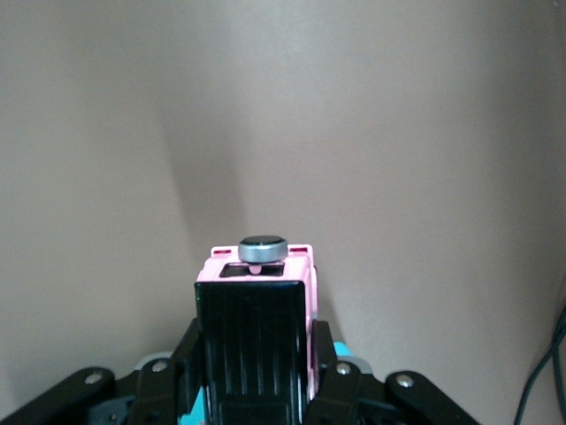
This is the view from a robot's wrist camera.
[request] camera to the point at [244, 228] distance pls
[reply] 13.3 inches from the camera.
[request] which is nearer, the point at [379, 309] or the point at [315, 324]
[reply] The point at [315, 324].
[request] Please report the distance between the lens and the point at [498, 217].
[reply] Maybe 13.9 inches.
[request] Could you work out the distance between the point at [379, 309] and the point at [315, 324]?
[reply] ~8.9 inches
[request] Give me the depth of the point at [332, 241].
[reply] 13.5 inches or so.
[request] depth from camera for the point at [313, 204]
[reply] Approximately 13.4 inches.
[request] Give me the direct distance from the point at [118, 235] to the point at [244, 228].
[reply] approx 4.8 inches
